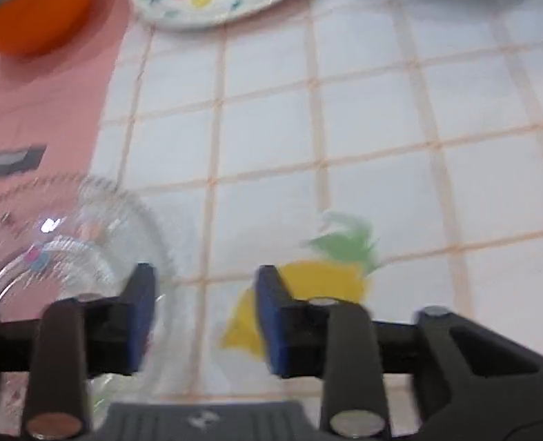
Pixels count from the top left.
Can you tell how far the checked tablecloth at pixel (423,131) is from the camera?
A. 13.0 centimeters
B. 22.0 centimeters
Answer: B. 22.0 centimeters
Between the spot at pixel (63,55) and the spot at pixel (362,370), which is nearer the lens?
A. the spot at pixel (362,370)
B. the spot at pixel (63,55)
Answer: A. the spot at pixel (362,370)
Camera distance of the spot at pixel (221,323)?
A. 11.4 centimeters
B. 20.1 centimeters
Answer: B. 20.1 centimeters
